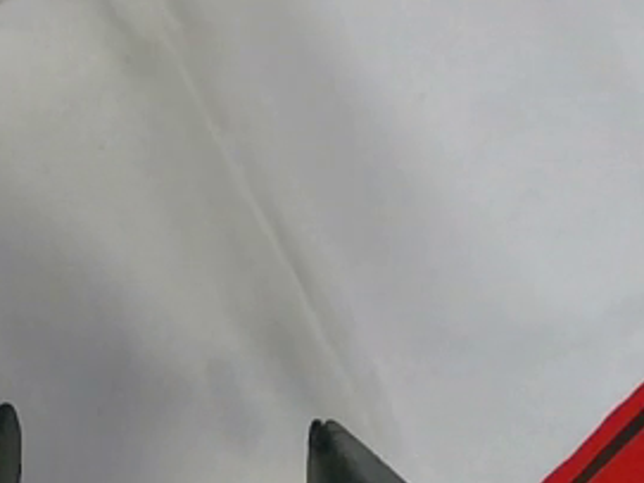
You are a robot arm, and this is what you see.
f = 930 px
Question: need distance the point at (x=24, y=36) to the point at (x=569, y=479)
(Unit: inches)
Answer: 9.3

Question: What's the as-the-crow-flies distance from the point at (x=224, y=393) to the point at (x=493, y=5) (inches)?
Answer: 5.2

Question: how far away is the point at (x=224, y=393) from the camera in this shot
(Unit: inches)
Answer: 9.6

Question: Give me the direct distance from the point at (x=341, y=217) to the point at (x=602, y=429). (Unit: inches)
Answer: 5.6

Question: Estimate the camera's range to the point at (x=24, y=36). (Unit: inches)
Answer: 7.8

Question: Quick one: depth of the point at (x=602, y=429) (inches)?
Answer: 13.2

